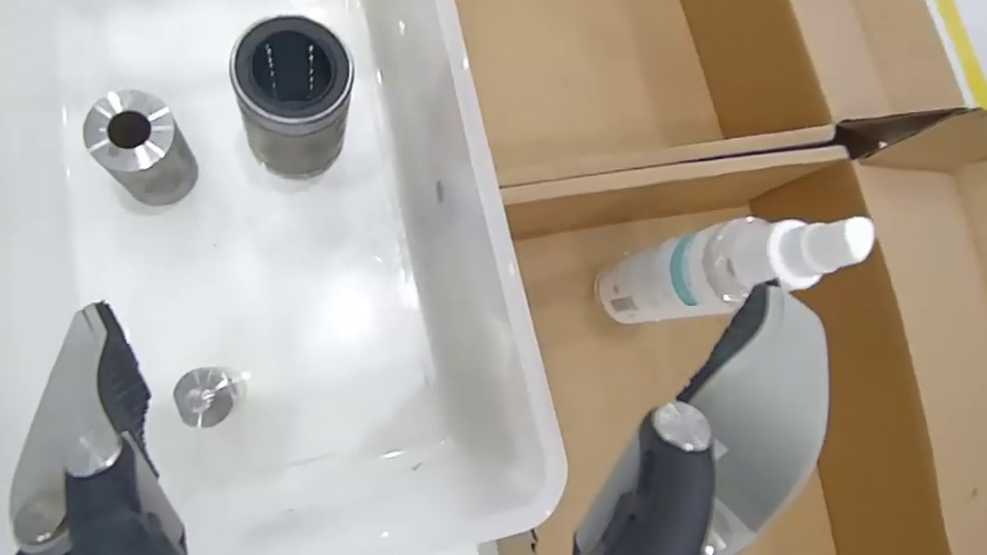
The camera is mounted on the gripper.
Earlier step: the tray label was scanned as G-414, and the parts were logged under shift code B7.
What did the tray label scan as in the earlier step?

The tray label was scanned as G-414.

I'm curious how wide the object at (207, 395) is. In millimetres, please. No need to be exact.

26mm

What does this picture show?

It shows a gripper above a white tray of metal cylindrical parts, beside cardboard boxes with a bottle in one of them.

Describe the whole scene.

A two-fingered gripper reaches over a white plastic tray holding three cylindrical metal parts. Next to the tray are open cardboard boxes, and one of them holds a white bottle lying on its side.

From where this photo was taken, how far away is the object at (207, 395)? In millimetres, please. No need to be exact.

217mm

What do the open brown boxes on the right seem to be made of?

Cardboard

